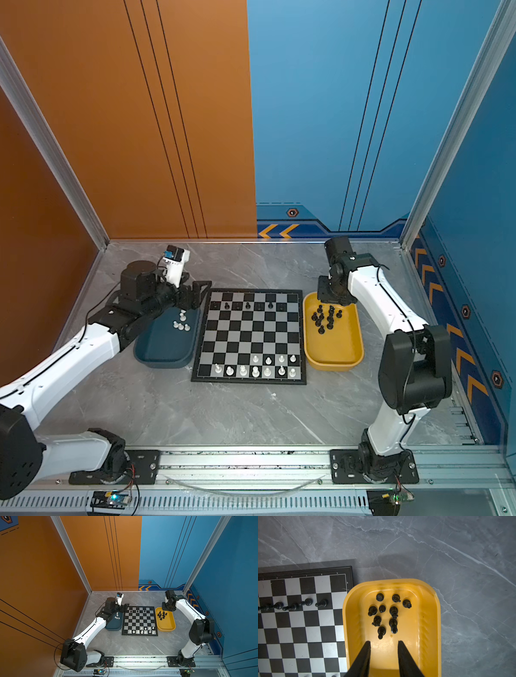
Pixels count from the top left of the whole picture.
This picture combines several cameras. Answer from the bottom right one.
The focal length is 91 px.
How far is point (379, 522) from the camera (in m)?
0.203
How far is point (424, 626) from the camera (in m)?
0.196
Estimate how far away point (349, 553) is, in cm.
21.2
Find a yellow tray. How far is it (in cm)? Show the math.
Location: (438, 613)
Edges: (343, 628), (440, 627)
Apparent size = √((440 - 343)² + (628 - 627)²) = 97 px
Real size ≈ 16.2 cm
Distance from the camera = focal length · real size / apparent size = 91 · 16.2 / 97 = 15.2 cm
